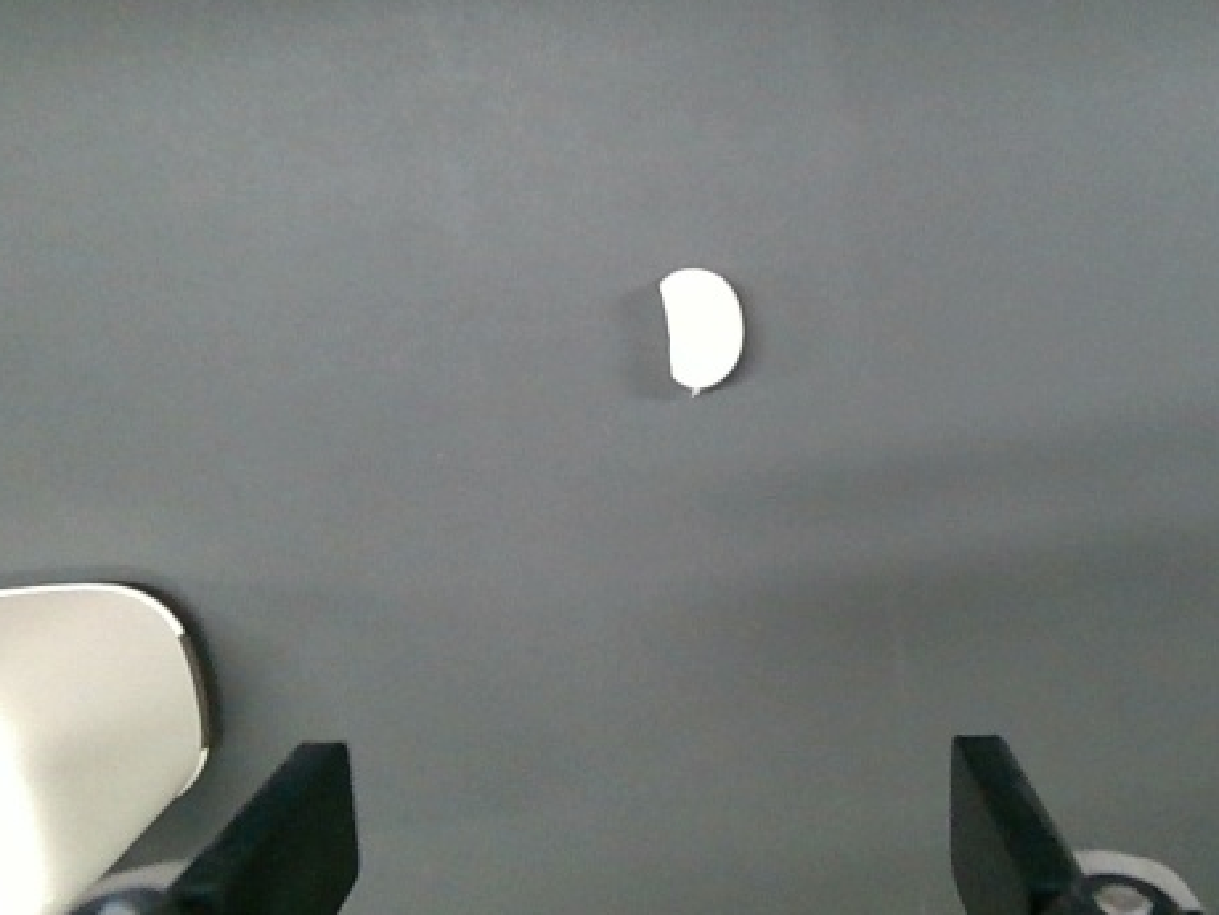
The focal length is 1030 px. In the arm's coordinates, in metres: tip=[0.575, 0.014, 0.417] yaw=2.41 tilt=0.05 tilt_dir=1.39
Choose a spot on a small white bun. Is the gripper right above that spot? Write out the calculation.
Small white bun: pixel (700, 330)
Spot straight below the gripper: (683, 428)
Gap right in the image ~ 0.011 m
Gap up in the image ~ 0.057 m
Image right, in the arm's axes = (cos(yaw), sin(yaw)) = (cos(2.41), sin(2.41)) = (-0.744, 0.668)
Image up, in the arm's axes = (-sin(yaw), cos(yaw)) = (-0.668, -0.744)
Move = gap right * image right + gap up * image up = 0.011 * (-0.744, 0.668) + 0.057 * (-0.668, -0.744) = (-0.046, -0.035) m
New position = tip + move = (0.575, 0.014) + (-0.046, -0.035) = (0.529, -0.021) m
Distance to move = sqrt((-0.046)**2 + (-0.035)**2) = 0.058 m
Lined up (within 0.02 m)? 0.058 >= 0.02, so no
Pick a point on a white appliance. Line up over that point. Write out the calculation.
White appliance: pixel (25, 701)
Spot straight below the gripper: (683, 428)
Gap right in the image ~ -0.293 m
Gap up in the image ~ -0.095 m
Image right, in the arm's axes = (cos(yaw), sin(yaw)) = (cos(2.41), sin(2.41)) = (-0.744, 0.668)
Image up, in the arm's axes = (-sin(yaw), cos(yaw)) = (-0.668, -0.744)
Move = gap right * image right + gap up * image up = -0.293 * (-0.744, 0.668) + (-0.095) * (-0.668, -0.744) = (0.281, -0.125) m
New position = tip + move = (0.575, 0.014) + (0.281, -0.125) = (0.856, -0.111) m
Distance to move = sqrt(0.281**2 + (-0.125)**2) = 0.308 m
Lined up before moving (within 0.02 m)? 0.308 >= 0.02, so no
